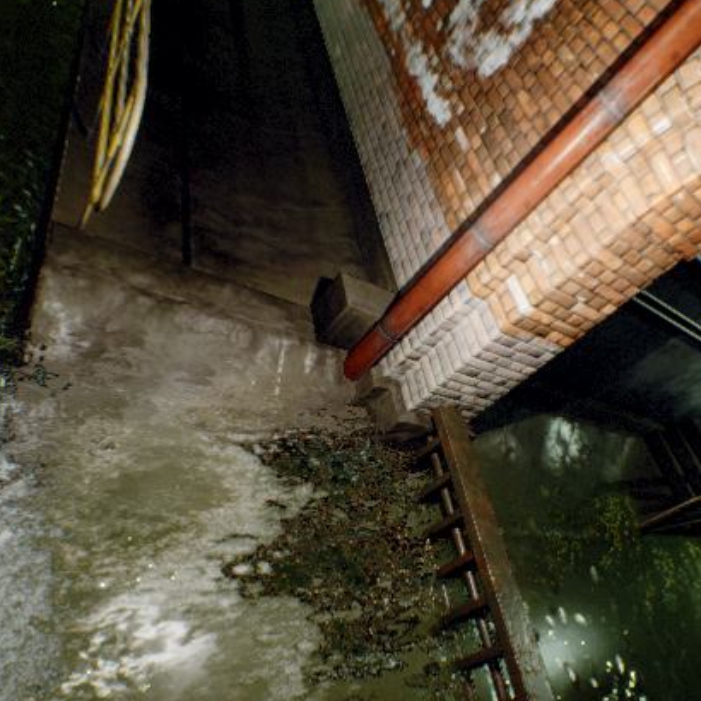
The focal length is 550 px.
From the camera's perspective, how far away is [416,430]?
420 centimetres

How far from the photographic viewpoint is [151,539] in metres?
3.31

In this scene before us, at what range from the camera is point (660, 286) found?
179 inches

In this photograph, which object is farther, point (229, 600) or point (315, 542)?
point (315, 542)

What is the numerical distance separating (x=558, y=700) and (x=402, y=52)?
5954mm

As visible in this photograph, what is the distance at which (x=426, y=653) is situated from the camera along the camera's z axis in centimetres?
362

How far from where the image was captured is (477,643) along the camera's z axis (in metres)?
3.90

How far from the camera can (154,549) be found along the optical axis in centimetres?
329

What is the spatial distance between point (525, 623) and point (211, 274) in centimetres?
316

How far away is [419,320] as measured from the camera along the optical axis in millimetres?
3913

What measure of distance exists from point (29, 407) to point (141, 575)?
42.3 inches

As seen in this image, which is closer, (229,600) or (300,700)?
(300,700)

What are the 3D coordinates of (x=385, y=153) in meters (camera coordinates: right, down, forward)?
(0.37, -1.84, 5.29)

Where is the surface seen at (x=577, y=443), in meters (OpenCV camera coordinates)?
(2.63, 1.08, 5.96)

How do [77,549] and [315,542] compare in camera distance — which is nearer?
[77,549]

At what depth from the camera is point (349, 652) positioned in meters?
3.34

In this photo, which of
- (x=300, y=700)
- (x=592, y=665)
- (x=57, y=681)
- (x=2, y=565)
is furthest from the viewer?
(x=592, y=665)

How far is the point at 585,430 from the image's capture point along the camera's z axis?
19.9ft

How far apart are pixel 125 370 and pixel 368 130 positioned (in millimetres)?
3560

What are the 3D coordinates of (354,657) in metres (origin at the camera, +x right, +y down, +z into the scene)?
(0.04, 1.93, 3.34)

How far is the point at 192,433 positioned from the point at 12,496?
0.96 metres

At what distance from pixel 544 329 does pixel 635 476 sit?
4013 mm

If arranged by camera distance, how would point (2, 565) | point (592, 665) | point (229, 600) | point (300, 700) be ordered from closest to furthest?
point (300, 700) → point (229, 600) → point (2, 565) → point (592, 665)
